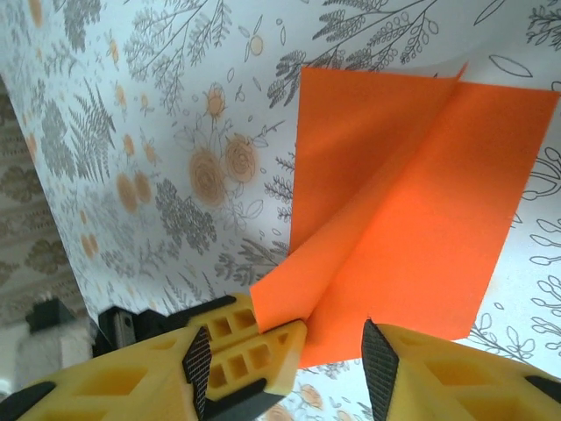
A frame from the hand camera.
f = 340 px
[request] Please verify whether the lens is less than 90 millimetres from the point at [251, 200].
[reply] no
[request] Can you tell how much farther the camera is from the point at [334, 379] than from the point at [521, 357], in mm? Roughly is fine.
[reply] 78 millimetres
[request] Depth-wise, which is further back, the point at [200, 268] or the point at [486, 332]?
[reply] the point at [200, 268]
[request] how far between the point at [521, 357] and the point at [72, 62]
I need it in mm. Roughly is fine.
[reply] 428 millimetres
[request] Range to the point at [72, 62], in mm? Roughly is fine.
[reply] 346 millimetres
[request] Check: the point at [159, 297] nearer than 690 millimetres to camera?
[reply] yes
